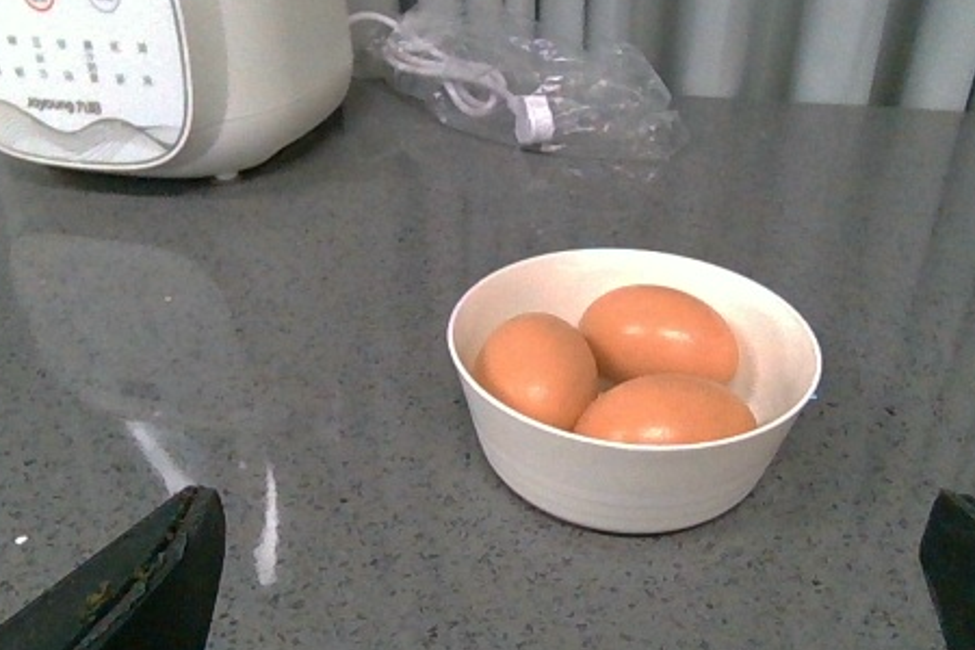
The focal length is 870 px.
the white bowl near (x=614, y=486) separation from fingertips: 0.144 m.
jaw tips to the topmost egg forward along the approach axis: 0.178 m.
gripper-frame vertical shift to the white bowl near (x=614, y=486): 0.090 m down.
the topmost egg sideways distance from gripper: 0.044 m right.
